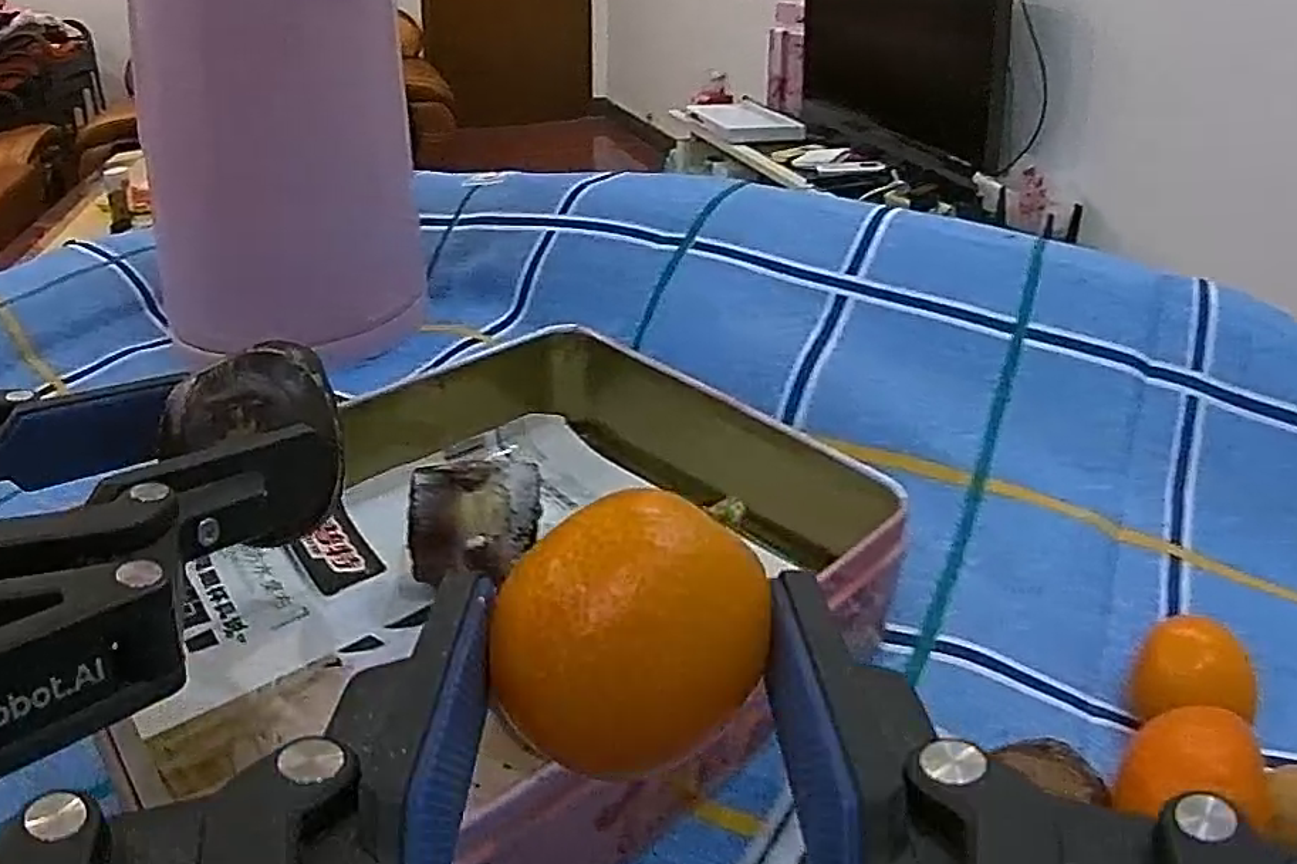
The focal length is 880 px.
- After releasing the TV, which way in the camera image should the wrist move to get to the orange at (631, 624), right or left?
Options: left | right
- left
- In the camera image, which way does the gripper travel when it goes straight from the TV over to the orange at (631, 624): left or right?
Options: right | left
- left
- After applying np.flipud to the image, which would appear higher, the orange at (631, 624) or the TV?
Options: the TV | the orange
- the orange
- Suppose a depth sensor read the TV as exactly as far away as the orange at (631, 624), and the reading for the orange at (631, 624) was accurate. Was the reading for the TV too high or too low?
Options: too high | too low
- too low
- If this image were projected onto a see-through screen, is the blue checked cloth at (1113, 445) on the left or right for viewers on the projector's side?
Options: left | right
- right
